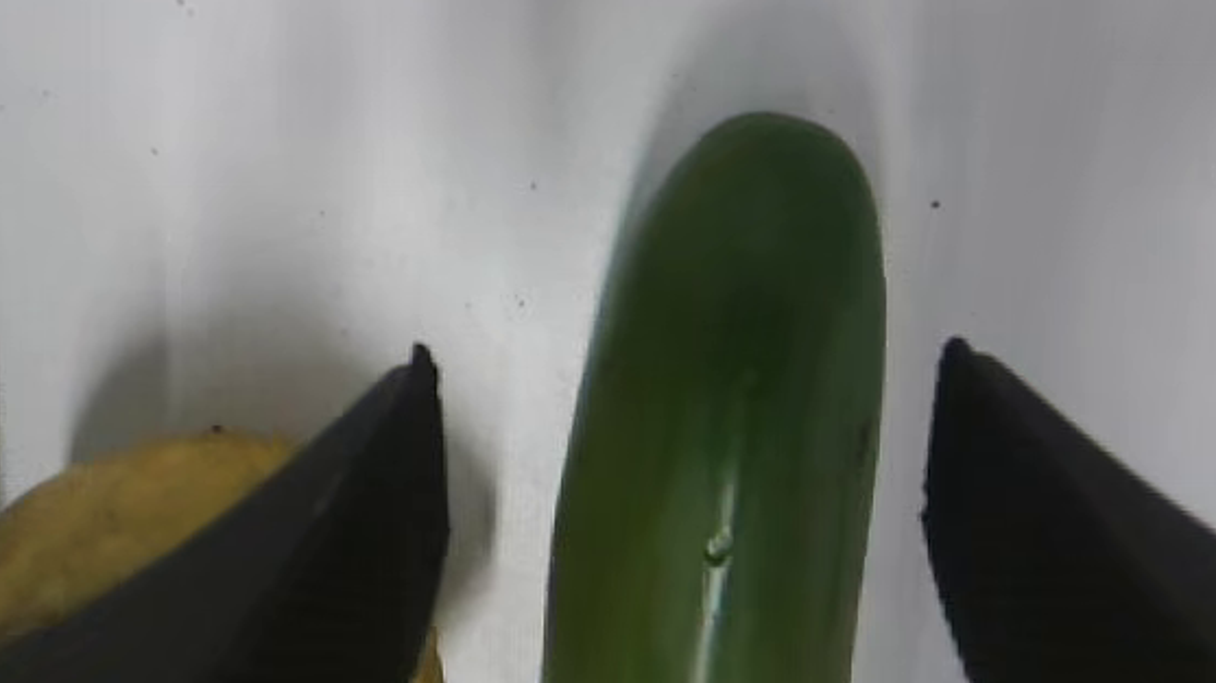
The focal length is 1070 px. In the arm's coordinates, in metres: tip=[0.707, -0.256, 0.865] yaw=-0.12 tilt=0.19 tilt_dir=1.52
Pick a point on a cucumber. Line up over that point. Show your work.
Cucumber: at (723, 459)
Going straight down, the gripper lands at: (685, 368)
Gap right in the picture: about 0.005 m
Gap up in the picture: about -0.010 m
Picture right, in the arm's axes = (cos(yaw), sin(yaw)) = (cos(-0.12), sin(-0.12)) = (0.993, -0.120)
Picture up, in the arm's axes = (-sin(yaw), cos(yaw)) = (0.120, 0.993)
Move = gap right * picture right + gap up * picture up = 0.005 * (0.993, -0.120) + (-0.010) * (0.120, 0.993) = (0.004, -0.011) m
Target = tip + move = (0.707, -0.256) + (0.004, -0.011) = (0.711, -0.267) m
Distance to move = sqrt(0.004^2 + (-0.011)^2) = 0.012 m
Lined up already (within 0.02 m)? 0.012 < 0.02, so yes
